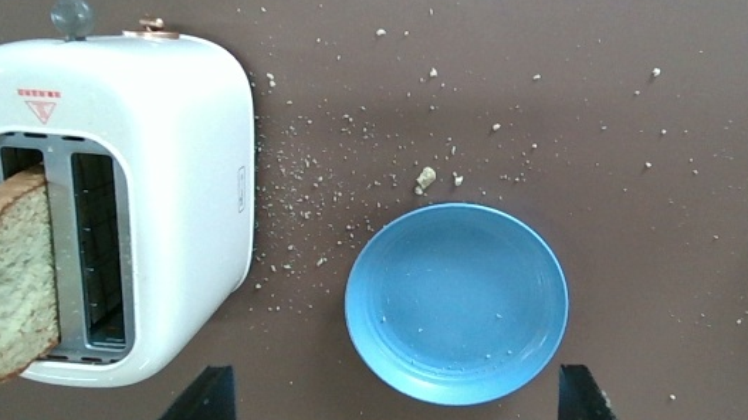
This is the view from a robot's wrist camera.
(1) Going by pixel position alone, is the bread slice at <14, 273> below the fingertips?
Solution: No
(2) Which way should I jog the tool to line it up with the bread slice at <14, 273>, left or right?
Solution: Left
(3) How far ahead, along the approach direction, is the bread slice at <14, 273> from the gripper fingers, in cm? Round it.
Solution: About 15 cm
